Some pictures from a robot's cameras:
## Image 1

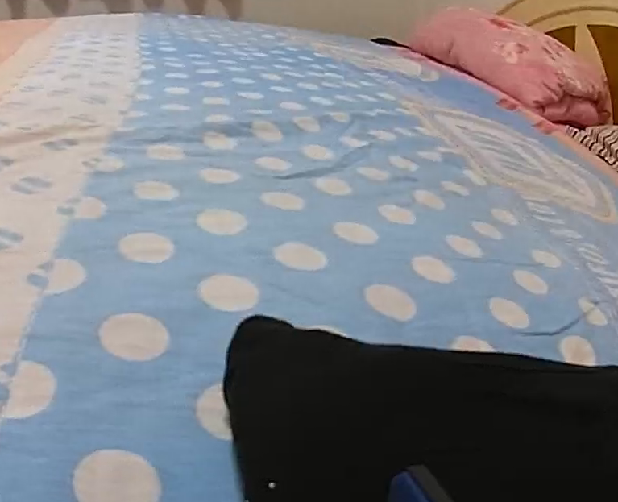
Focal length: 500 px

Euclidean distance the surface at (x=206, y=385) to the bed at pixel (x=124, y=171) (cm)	21
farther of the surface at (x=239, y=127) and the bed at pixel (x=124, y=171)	surface at (x=239, y=127)
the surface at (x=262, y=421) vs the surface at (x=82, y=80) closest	surface at (x=262, y=421)
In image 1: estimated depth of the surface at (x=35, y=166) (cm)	32
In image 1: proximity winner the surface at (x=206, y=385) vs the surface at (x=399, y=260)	surface at (x=206, y=385)
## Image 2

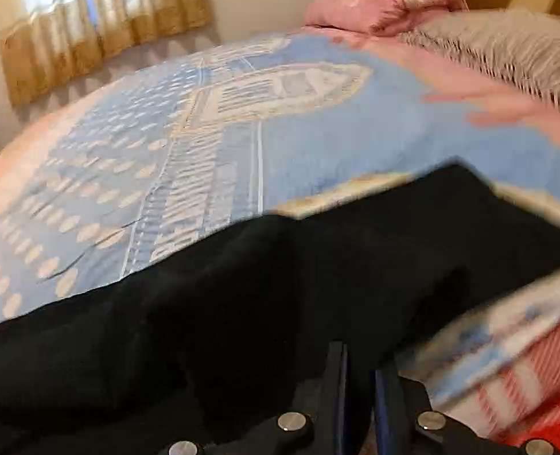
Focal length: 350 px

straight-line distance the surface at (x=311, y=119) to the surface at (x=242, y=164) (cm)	12
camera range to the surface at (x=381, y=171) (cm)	27
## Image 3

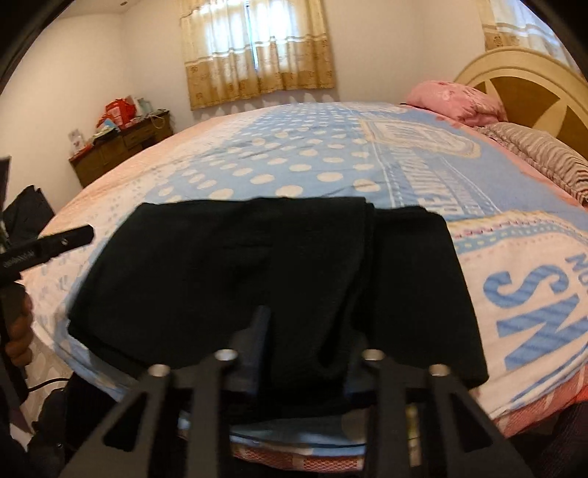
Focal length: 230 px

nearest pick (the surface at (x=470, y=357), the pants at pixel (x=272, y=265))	surface at (x=470, y=357)
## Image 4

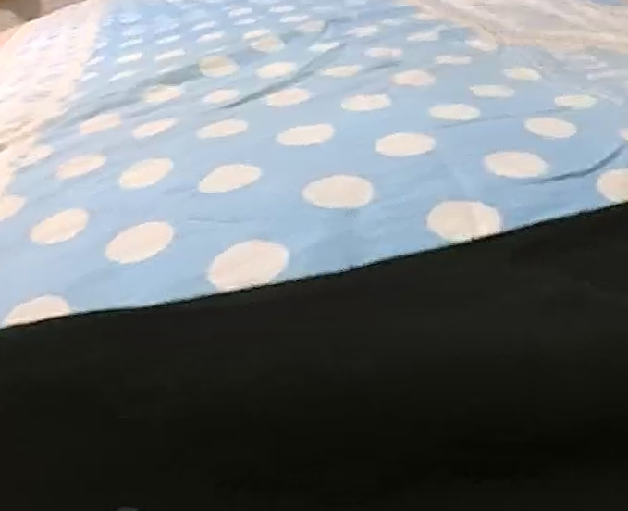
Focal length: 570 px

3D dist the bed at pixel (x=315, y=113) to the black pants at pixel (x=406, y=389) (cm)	23
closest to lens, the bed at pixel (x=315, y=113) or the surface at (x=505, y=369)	surface at (x=505, y=369)
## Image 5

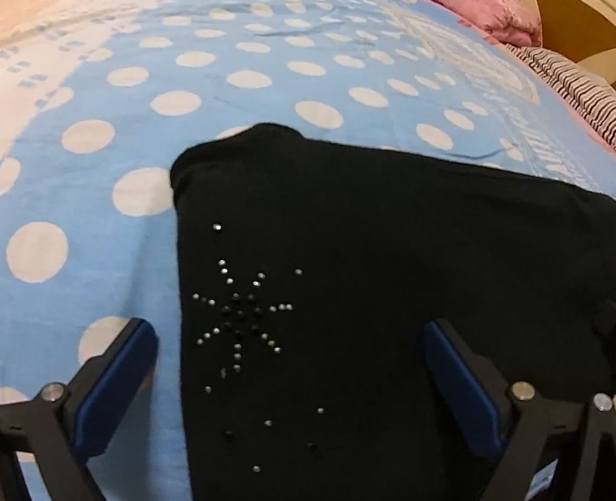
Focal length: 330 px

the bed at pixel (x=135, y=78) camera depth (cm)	18
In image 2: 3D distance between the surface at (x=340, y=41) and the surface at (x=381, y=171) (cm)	75
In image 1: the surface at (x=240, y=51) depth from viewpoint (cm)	87
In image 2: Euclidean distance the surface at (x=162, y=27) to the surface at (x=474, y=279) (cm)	237
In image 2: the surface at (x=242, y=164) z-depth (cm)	36
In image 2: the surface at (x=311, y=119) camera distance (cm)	43
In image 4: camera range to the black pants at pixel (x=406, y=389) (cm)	13
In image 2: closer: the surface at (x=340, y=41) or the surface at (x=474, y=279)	surface at (x=474, y=279)
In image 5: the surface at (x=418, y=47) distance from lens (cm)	37
